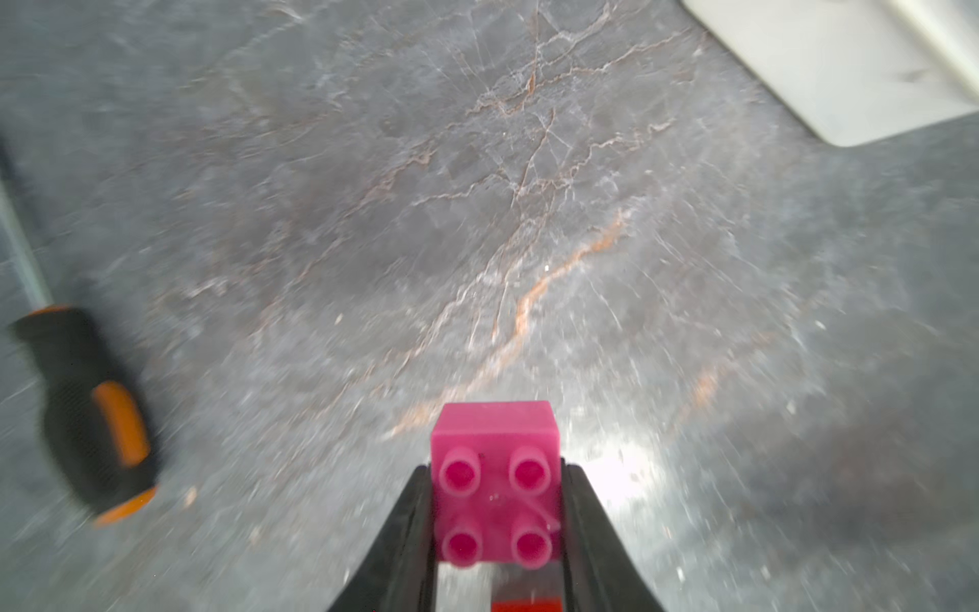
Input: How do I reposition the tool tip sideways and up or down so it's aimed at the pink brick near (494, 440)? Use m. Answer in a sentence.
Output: You point straight at the pink brick near (494, 440) after moving 0.000 m right and 0.023 m up.
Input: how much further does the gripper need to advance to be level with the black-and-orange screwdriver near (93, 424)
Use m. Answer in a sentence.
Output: For the fingertips to be even with the black-and-orange screwdriver near (93, 424), the arm must advance 0.029 m.
